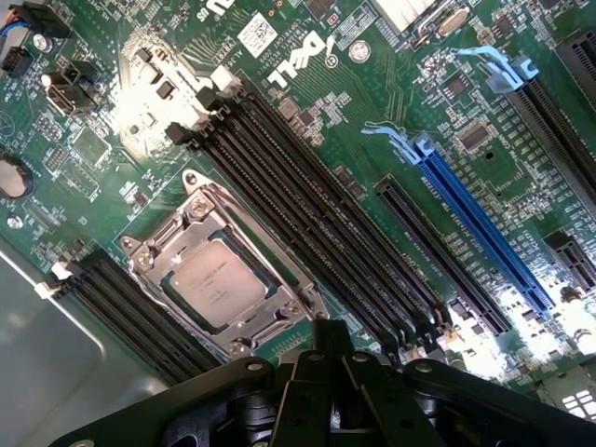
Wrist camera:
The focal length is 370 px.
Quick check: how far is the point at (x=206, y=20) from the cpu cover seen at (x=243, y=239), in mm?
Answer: 95 mm
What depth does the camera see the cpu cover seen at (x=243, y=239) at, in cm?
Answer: 18 cm
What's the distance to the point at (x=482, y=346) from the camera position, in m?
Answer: 0.18 m
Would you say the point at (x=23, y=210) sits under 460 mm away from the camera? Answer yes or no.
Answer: yes
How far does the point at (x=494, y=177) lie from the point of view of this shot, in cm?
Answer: 15 cm
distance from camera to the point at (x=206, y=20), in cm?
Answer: 15 cm
